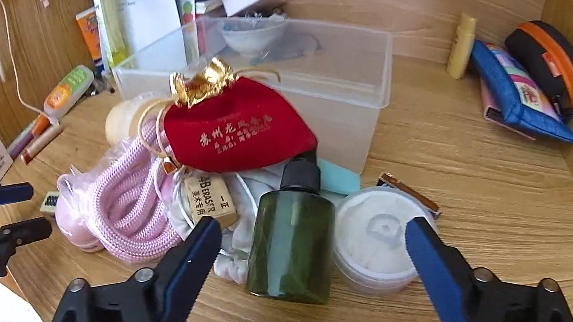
When adding a border on one side to centre the round white jar, which side gets the border, right or left?
Answer:
right
If the blue pouch at 517,94 were pushed sideways toward the image's middle, would it go right or left?
Answer:
left
Sweeping sideways from the photo's centre, which direction gets you to the round white jar before you hit the edge, left or right?
Answer:
right
If they were matching objects, which would take up fewer pixels in this wrist-camera shot, the blue pouch at 517,94 or the red velvet pouch at 235,129?
Answer:
the blue pouch
Someone directly in front of the camera, looking back at it, wants to face the blue pouch at 517,94. Should they turn right or left?
Answer:
left
Judging sizes from this photo as if everything were the same distance away, would you overestimate or underestimate the size of the round white jar relative to the blue pouch at 517,94?
Answer:
overestimate
